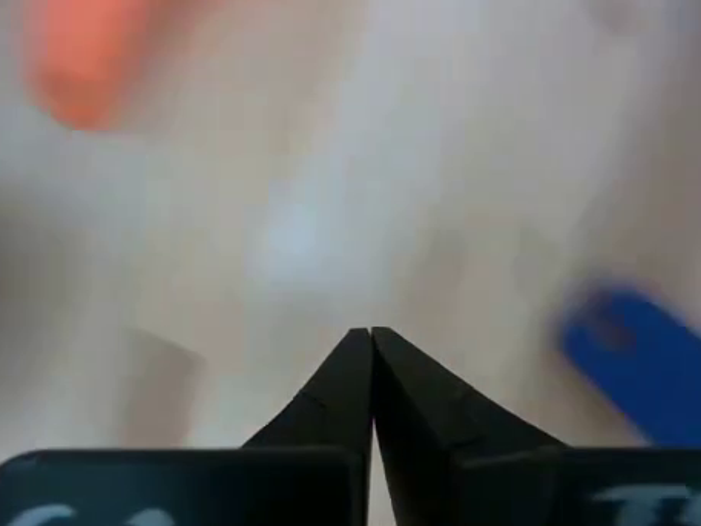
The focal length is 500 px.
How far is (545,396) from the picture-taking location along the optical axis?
0.157m

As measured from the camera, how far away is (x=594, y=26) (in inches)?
6.02

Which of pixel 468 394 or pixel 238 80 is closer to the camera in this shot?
pixel 468 394

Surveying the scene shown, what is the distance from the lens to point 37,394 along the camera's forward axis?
0.171 metres

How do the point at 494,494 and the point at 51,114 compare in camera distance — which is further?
the point at 51,114

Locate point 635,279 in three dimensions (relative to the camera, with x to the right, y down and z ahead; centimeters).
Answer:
(8.6, 0.5, 15.4)

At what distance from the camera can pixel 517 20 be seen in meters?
0.155

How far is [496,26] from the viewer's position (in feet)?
0.509

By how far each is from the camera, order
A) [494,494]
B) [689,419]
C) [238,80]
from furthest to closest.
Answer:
[238,80] > [689,419] > [494,494]

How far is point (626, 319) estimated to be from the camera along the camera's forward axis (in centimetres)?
14.6

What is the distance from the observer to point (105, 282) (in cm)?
16.8

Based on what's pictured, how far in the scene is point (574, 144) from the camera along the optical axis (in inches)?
6.07

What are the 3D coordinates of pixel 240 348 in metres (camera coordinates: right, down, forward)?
(-0.037, 0.029, 0.164)

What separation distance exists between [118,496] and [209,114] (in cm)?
14.8

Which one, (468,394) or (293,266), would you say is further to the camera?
(293,266)

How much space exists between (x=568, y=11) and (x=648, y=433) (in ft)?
0.411

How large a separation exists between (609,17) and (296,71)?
0.315ft

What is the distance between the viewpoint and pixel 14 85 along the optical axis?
16.9 cm

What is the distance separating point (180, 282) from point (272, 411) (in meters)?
0.053

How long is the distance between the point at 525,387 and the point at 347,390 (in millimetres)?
101

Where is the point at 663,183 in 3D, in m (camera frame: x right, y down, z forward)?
(0.093, -0.024, 0.152)

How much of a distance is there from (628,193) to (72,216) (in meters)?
0.181

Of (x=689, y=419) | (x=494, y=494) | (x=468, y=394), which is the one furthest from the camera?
(x=689, y=419)
